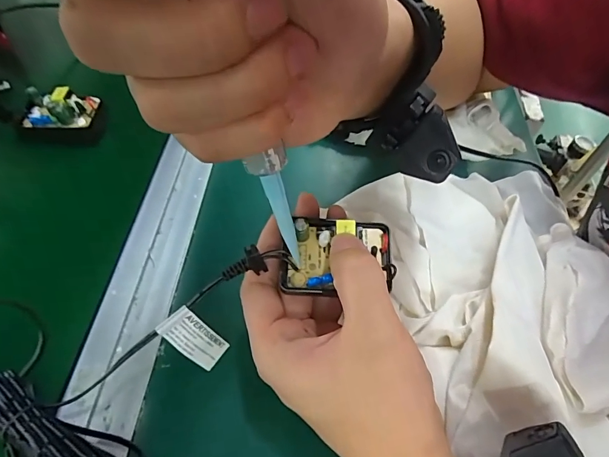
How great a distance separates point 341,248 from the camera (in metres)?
0.188

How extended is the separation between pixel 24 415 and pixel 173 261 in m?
0.114

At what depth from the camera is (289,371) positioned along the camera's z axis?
17.1 centimetres

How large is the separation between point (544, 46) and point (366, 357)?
9.20 inches

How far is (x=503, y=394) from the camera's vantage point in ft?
0.613

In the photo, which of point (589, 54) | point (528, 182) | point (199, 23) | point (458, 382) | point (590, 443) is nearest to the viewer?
point (199, 23)

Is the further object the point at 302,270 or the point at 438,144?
the point at 302,270

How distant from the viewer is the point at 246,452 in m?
0.550

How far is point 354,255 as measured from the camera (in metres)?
0.176

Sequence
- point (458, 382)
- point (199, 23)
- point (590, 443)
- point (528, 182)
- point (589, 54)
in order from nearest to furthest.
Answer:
1. point (199, 23)
2. point (590, 443)
3. point (458, 382)
4. point (589, 54)
5. point (528, 182)

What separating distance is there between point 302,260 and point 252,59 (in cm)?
11.7

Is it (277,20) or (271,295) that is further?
(271,295)

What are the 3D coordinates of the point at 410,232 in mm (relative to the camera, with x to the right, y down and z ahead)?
(75, 4, 268)

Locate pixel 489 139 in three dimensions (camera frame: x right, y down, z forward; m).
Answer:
(0.155, -0.073, 0.320)

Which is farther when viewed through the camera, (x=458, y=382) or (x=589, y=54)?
(x=589, y=54)

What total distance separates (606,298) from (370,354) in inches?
6.71

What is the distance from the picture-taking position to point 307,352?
0.576ft

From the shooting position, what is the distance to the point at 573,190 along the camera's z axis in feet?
2.211

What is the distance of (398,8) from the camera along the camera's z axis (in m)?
0.176

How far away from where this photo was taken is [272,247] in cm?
21.5

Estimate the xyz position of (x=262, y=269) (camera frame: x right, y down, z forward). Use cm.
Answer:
(-2.1, 2.2, 20.5)

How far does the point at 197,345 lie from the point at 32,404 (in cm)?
8.1

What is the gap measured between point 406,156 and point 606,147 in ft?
2.085
